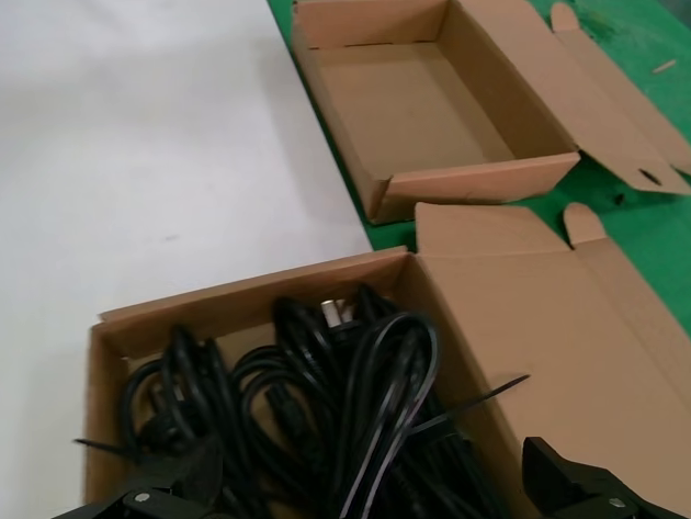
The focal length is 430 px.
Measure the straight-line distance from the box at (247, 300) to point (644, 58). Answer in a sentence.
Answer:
As the crow flies, the box at (247, 300) to point (644, 58) is 618 mm.
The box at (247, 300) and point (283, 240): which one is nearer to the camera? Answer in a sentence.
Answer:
Depth-wise, of the box at (247, 300) and point (283, 240), the nearer is the box at (247, 300).
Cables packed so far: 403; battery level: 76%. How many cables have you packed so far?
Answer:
You have packed 403 cables so far.
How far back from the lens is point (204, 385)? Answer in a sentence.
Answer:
Point (204, 385) sits 216 mm from the camera.
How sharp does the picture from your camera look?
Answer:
The picture is somewhat soft and grainy rather than crisp.
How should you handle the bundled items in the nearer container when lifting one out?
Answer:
Lift slowly to avoid tangling
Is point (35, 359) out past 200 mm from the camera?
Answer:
Yes
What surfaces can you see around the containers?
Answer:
A plain white surface and a green one
